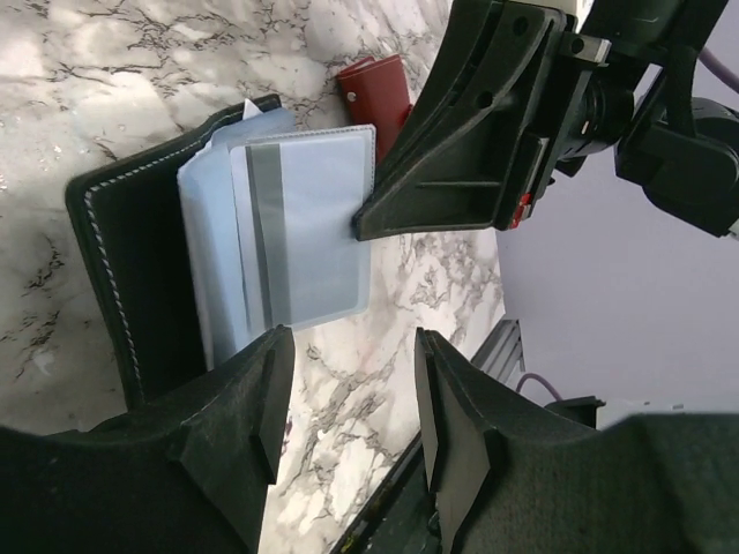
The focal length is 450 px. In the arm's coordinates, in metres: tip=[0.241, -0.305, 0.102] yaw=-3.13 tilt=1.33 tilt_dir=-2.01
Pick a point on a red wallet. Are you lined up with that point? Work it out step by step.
Red wallet: at (373, 85)
Spot straight below the gripper: (173, 346)
Error right in the picture ≈ 0.123 m
Error up in the picture ≈ 0.187 m
Picture right, in the arm's axes = (cos(yaw), sin(yaw)) = (cos(-3.13), sin(-3.13)) = (-1.000, -0.012)
Picture up, in the arm's axes = (-sin(yaw), cos(yaw)) = (0.012, -1.000)
Move = error right · picture right + error up · picture up = 0.123 · (-1.000, -0.012) + 0.187 · (0.012, -1.000) = (-0.121, -0.188) m
Target = tip + move = (0.241, -0.305) + (-0.121, -0.188) = (0.120, -0.493) m
Length of the move = √((-0.121)² + (-0.188)²) = 0.224 m
Lined up (within 0.02 m)? 0.224 ≥ 0.02, so no
